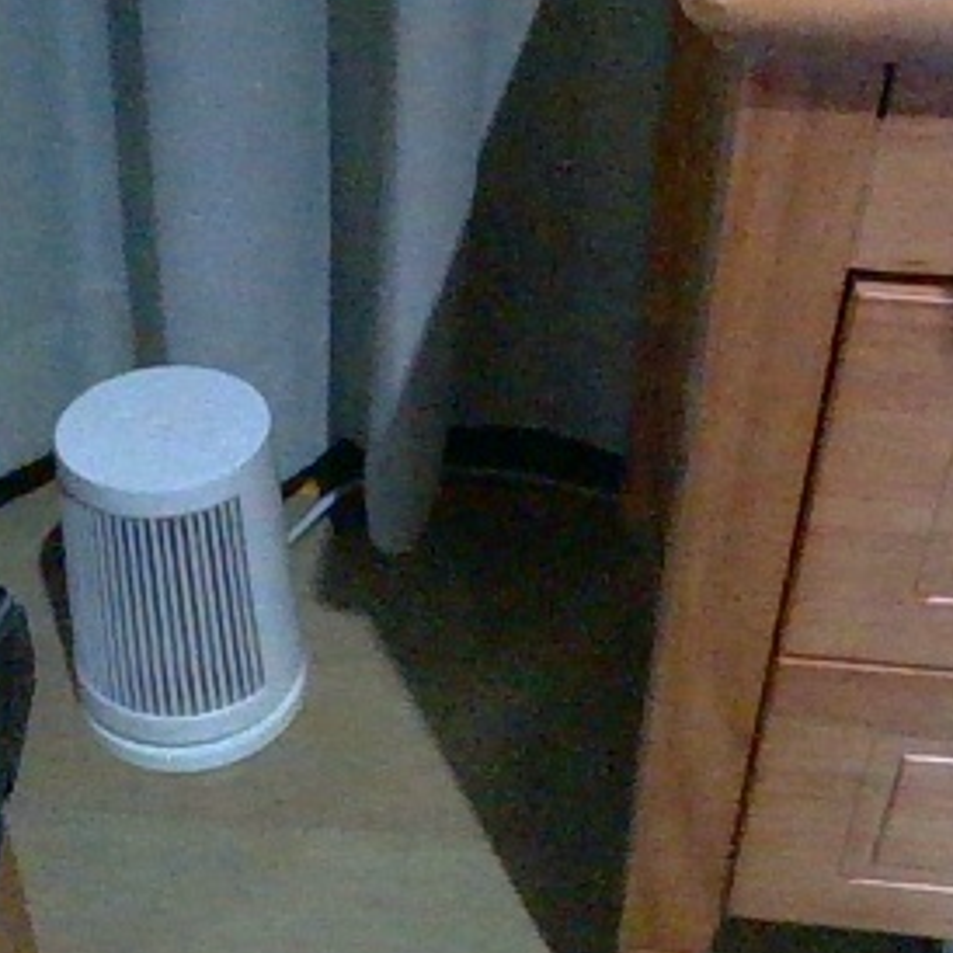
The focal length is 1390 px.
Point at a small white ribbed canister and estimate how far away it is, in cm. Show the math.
Pixel: (179, 568)
Edge pixels: (147, 371), (204, 770)
Size in the image = sqrt((204 - 147)^2 + (770 - 371)^2) = 403 px
True size: about 22.6 cm
Depth = focal length * true size / size in the image = 1390 * 22.6 / 403 = 78.0 cm
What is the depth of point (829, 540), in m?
0.45
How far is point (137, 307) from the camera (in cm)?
87.7
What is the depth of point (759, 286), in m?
0.40
